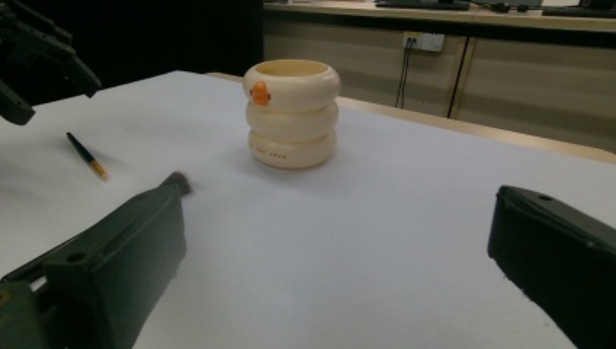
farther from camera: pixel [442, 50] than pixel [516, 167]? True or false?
true
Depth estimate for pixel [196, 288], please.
about 21.3 centimeters
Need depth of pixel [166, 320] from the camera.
about 19.3 centimeters
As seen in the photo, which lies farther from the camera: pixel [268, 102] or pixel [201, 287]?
pixel [268, 102]
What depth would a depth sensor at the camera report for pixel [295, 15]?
about 129.0 centimeters
